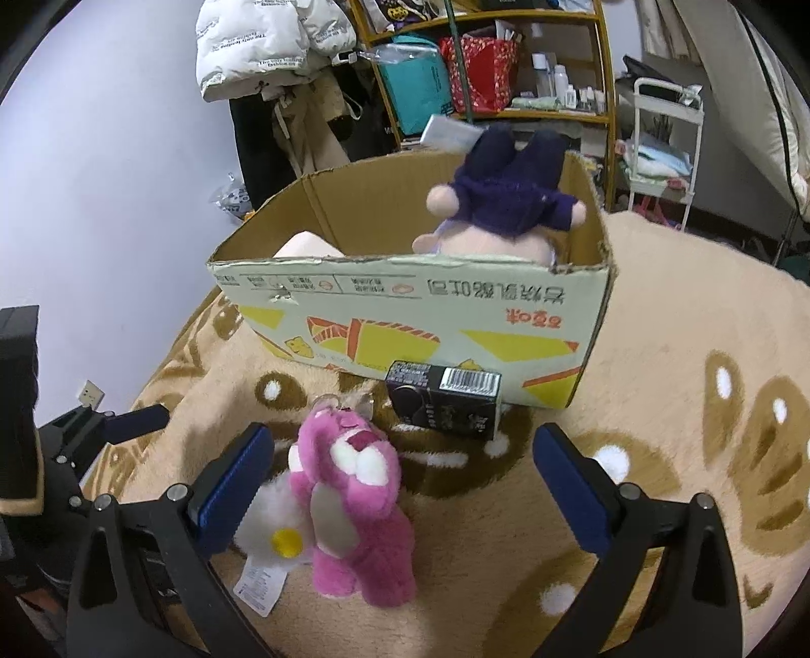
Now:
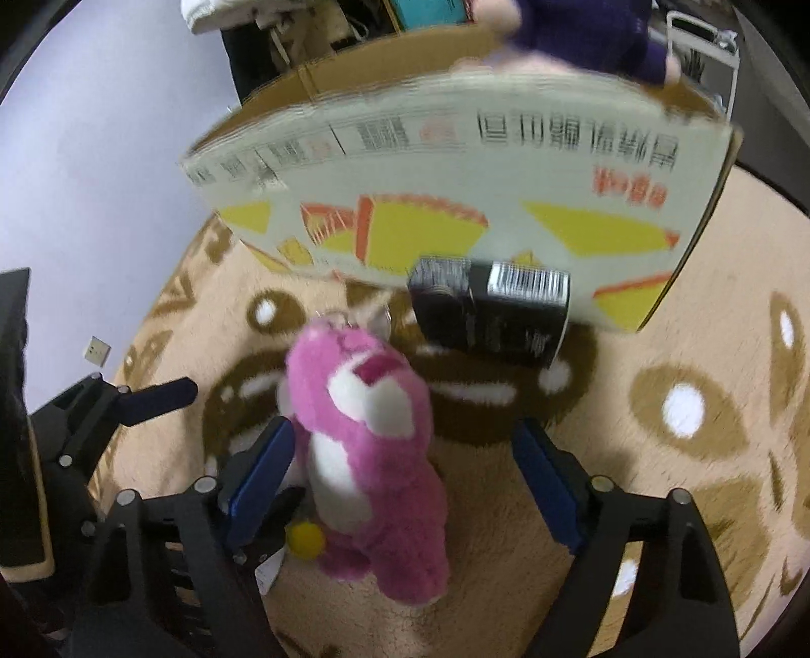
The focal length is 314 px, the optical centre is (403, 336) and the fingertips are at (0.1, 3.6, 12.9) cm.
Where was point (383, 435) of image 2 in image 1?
[366, 482]
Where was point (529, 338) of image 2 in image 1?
[472, 419]
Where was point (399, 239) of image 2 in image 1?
[379, 347]
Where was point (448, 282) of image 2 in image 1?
[413, 381]
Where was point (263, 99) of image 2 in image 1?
[273, 206]
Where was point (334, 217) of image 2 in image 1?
[332, 329]
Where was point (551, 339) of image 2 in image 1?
[488, 420]
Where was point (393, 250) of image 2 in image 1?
[375, 353]
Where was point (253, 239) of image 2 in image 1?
[265, 332]
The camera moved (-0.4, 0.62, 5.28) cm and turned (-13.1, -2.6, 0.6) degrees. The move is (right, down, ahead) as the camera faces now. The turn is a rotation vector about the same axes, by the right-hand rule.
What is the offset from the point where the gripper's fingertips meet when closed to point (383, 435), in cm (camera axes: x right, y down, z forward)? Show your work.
In image 1: (366, 482)
Lens distortion: too large to triangulate
Depth by eye ≈ 9.0 cm
Right of the camera ≈ -0.6 cm
Down from the camera ≈ 3.0 cm
From the fingertips = (right, down, depth) - fingertips = (-0.6, 3.0, 9.0) - (0.1, 3.6, 12.9) = (-0.7, -0.6, -3.9) cm
Would closing now pinch that exact spot? maybe
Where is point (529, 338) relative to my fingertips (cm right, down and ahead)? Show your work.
In image 1: (472, 419)
Lens distortion: small
With the camera's turn undone = (472, 419) rotated by (13.1, 2.6, -0.6) degrees = (485, 345)
Parallax in x = 485 - 529 = -44 px
Pixels from centre = 485 - 403 = 82 px
Depth = (focal length × move right - pixels from centre × move ahead) / parallax = (314 × (-0.4) - 82 × 5.28) / (-44) = (-125.6 - 432.96) / (-44) = -558.56 / (-44) = 12.7 cm
Right of the camera ≈ 5.4 cm
Down from the camera ≈ 0.1 cm
From the fingertips = (right, down, depth) - fingertips = (5.4, 0.1, 12.7) - (0.1, 3.6, 12.9) = (5.3, -3.5, -0.2) cm
Would closing now pinch that exact spot? no
